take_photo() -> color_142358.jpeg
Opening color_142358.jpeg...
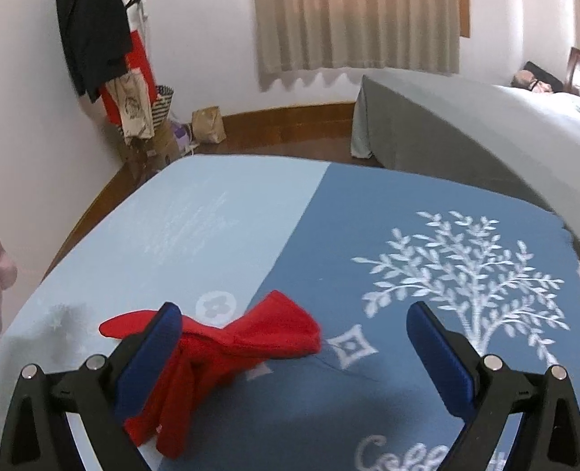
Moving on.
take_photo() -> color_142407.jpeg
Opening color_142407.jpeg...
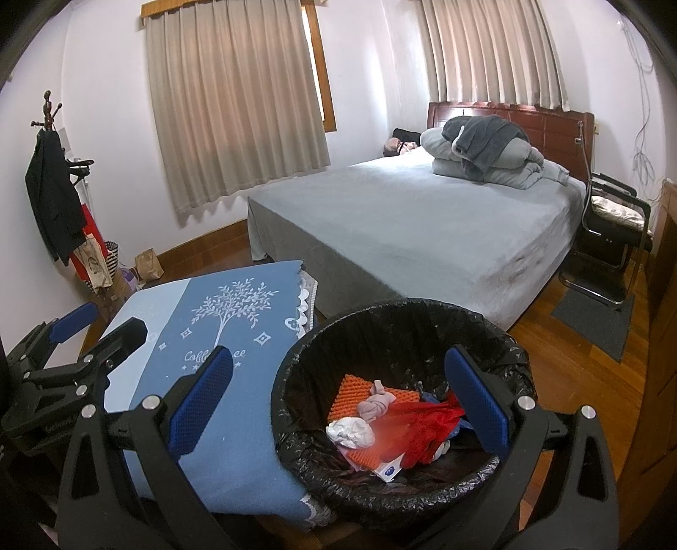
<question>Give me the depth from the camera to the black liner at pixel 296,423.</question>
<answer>Approx. 0.272 m</answer>
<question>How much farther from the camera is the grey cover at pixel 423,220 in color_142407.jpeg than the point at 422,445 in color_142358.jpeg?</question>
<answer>0.748 m</answer>
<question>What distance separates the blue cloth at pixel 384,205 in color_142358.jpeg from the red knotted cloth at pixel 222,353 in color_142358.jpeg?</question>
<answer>Approx. 0.213 m</answer>
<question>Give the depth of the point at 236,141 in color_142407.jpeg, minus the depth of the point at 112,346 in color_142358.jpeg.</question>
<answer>1.709 m</answer>
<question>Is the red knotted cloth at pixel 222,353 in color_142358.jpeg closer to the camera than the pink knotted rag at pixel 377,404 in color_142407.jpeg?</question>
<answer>Yes</answer>
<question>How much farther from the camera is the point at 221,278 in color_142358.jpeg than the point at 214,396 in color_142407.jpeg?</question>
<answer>0.136 m</answer>
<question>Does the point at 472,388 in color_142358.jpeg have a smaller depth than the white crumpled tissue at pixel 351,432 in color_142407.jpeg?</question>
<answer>Yes</answer>
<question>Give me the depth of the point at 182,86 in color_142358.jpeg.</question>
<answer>Approx. 1.681 m</answer>
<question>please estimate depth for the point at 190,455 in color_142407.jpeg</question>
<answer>Approx. 0.243 m</answer>
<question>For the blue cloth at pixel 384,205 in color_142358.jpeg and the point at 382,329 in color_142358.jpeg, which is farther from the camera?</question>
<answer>The blue cloth at pixel 384,205 in color_142358.jpeg</answer>
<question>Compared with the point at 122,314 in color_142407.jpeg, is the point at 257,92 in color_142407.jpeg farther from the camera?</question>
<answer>Yes</answer>
